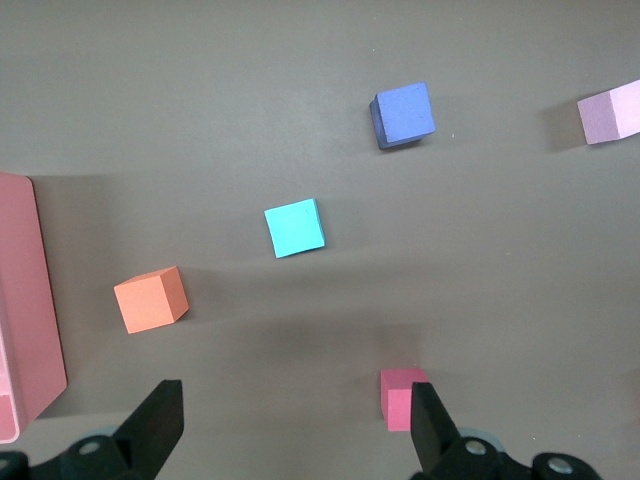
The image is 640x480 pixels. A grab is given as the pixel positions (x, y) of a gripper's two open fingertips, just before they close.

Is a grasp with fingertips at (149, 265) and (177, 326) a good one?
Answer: Yes

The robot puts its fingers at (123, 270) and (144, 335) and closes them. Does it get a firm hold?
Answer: Yes

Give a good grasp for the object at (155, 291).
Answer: [[128, 274], [179, 323]]

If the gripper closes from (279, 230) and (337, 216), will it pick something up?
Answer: No

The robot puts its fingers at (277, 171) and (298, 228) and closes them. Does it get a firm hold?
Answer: No

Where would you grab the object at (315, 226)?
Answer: [[265, 234], [327, 218]]

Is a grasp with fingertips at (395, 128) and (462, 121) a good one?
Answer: No

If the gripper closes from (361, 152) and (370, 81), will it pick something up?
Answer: No

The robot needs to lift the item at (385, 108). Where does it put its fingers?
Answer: [[377, 89], [420, 146]]

